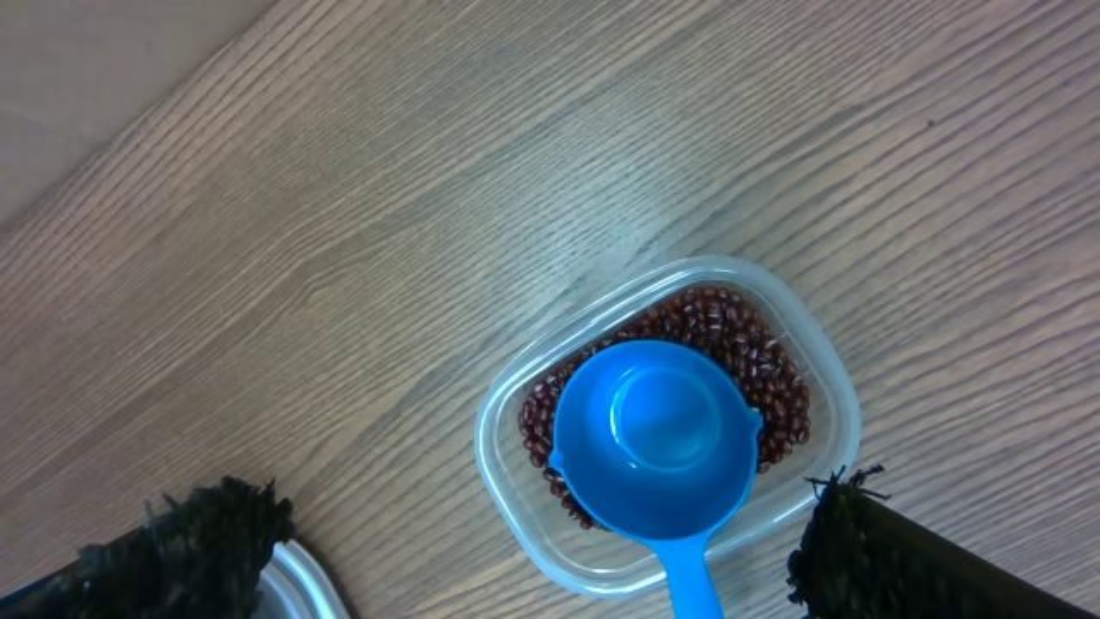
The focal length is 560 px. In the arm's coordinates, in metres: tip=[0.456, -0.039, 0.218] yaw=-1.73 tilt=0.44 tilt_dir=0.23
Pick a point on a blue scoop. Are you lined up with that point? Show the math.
Blue scoop: pixel (659, 423)
Spot straight below the gripper: (608, 373)
Error right in the picture ≈ 0.024 m
Error up in the picture ≈ -0.025 m
Picture right, in the arm's axes = (cos(yaw), sin(yaw)) = (cos(-1.73), sin(-1.73)) = (-0.159, -0.987)
Picture up, in the arm's axes = (-sin(yaw), cos(yaw)) = (0.987, -0.159)
Move = error right × picture right + error up × picture up = 0.024 × (-0.159, -0.987) + (-0.025) × (0.987, -0.159) = (-0.028, -0.020) m
New position = tip + move = (0.456, -0.039) + (-0.028, -0.020) = (0.428, -0.059) m
Distance to move = √((-0.028)² + (-0.020)²) = 0.034 m
Lined up (within 0.02 m)? 0.034 ≥ 0.02, so no
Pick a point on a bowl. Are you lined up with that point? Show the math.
Bowl: pixel (593, 561)
Spot straight below the gripper: (608, 373)
Error right in the picture ≈ -0.005 m
Error up in the picture ≈ -0.087 m
Picture right, in the arm's axes = (cos(yaw), sin(yaw)) = (cos(-1.73), sin(-1.73)) = (-0.159, -0.987)
Picture up, in the arm's axes = (-sin(yaw), cos(yaw)) = (0.987, -0.159)
Move = error right × picture right + error up × picture up = -0.005 × (-0.159, -0.987) + (-0.087) × (0.987, -0.159) = (-0.085, 0.019) m
New position = tip + move = (0.456, -0.039) + (-0.085, 0.019) = (0.371, -0.020) m
Distance to move = √((-0.085)² + 0.019²) = 0.087 m
Lined up (within 0.02 m)? 0.087 ≥ 0.02, so no
